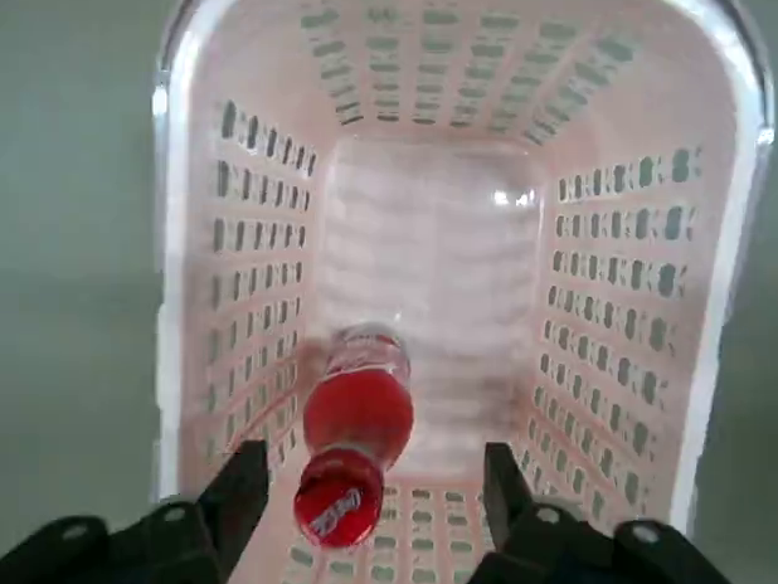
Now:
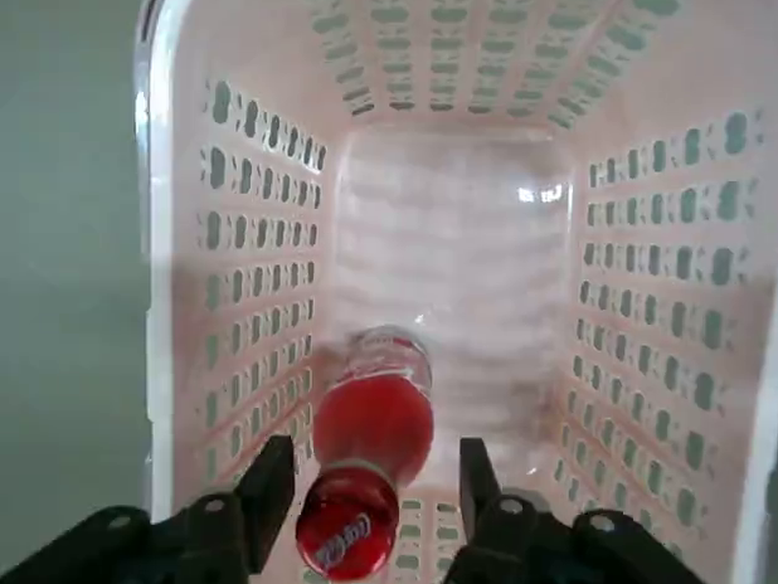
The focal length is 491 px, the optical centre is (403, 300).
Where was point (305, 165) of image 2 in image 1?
[297, 172]
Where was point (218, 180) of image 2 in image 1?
[223, 188]
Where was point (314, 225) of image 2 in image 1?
[303, 228]
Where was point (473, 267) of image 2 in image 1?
[451, 270]
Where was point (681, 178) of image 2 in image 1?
[637, 199]
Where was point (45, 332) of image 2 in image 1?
[33, 323]
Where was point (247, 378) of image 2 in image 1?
[241, 370]
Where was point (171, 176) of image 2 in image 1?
[186, 188]
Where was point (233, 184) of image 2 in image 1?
[235, 191]
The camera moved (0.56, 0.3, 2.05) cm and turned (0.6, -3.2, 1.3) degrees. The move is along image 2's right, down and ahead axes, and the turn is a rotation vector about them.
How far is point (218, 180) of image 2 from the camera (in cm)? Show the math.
Same point in image 1: (223, 188)
Lens distortion: small
With the camera's turn undone = (223, 188) rotated by (-0.6, 3.2, -1.3) degrees = (252, 199)
Parallax in x = 252 - 218 = 34 px
Pixels from centre = 252 - 403 = -151 px
Depth = (focal length · move right - pixels from centre · move ahead) / parallax = (491 · 0.56 - (-151) · 2.05) / 34 = (274.96 - (-309.55)) / 34 = 584.51 / 34 = 17.2 cm
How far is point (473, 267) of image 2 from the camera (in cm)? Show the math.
Same point in image 1: (451, 270)
Lens distortion: small
With the camera's turn undone = (451, 270) rotated by (-0.6, 3.2, -1.3) degrees = (478, 274)
Parallax in y = 274 - 267 = 7 px, too small to triangulate
Depth ≈ 30.4 cm
